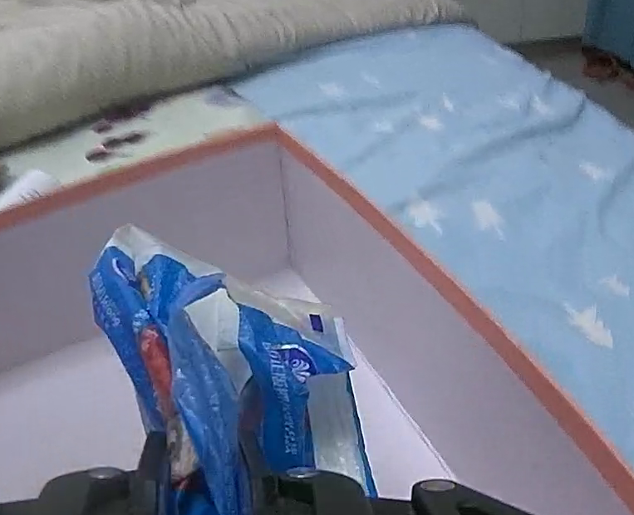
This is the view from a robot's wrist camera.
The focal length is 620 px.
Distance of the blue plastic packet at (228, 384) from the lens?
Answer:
The photo places the blue plastic packet at (228, 384) at a depth of 126 mm.
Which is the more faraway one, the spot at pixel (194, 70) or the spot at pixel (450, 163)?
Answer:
Checking the spot at pixel (194, 70) against the spot at pixel (450, 163), the farther from the camera turns out to be the spot at pixel (194, 70).
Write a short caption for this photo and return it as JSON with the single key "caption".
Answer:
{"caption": "A gripper holds a crinkled plastic packet over an open box beside patterned bedding"}
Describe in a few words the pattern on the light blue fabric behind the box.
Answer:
scattered white tree-like shapes
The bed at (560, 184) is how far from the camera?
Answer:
Along the camera's viewing axis, the bed at (560, 184) is 533 mm out.
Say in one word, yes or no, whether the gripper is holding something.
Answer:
Yes
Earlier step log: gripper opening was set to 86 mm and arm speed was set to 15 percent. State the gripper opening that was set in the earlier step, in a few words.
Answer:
86 mm
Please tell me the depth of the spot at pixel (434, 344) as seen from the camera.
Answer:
The spot at pixel (434, 344) appears at a camera distance of 293 mm.
